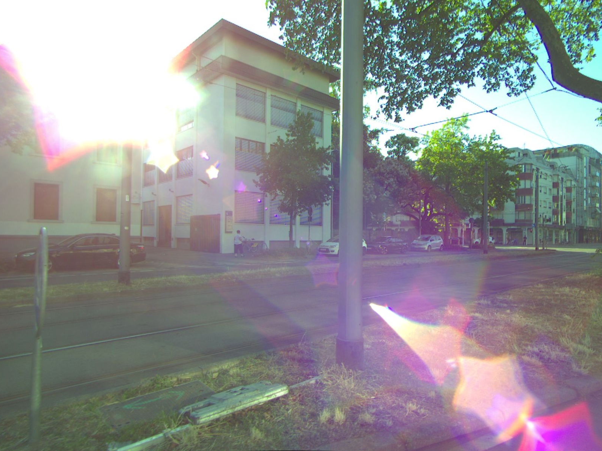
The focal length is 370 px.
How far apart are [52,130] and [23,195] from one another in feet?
11.5

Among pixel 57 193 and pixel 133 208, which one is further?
pixel 133 208

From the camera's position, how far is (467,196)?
4459cm

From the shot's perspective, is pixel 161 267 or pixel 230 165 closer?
pixel 161 267

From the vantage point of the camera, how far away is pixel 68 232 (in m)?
19.4

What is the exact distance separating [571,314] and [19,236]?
21.8m

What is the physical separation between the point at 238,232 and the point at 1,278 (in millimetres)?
16251

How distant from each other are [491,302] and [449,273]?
684cm

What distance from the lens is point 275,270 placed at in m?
12.5

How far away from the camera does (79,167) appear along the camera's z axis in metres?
19.7

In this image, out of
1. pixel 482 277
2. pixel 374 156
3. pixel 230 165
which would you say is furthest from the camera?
pixel 374 156

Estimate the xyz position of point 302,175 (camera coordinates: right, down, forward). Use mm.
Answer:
(106, -3089, 23808)

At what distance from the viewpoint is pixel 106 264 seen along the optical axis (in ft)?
53.5

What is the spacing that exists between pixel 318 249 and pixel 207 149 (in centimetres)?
1078

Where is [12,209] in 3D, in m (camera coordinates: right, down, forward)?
(-14.07, -0.75, 17.78)

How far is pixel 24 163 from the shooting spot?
1810cm

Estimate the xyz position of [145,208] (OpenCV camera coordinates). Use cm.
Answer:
(-1531, -161, 3612)

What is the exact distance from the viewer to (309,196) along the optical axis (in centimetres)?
2615

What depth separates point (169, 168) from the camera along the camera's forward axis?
3207cm

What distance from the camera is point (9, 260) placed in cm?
1467

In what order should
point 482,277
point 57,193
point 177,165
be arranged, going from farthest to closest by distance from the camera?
point 177,165 > point 57,193 > point 482,277

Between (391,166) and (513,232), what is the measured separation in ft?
171

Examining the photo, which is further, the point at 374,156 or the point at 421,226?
the point at 421,226
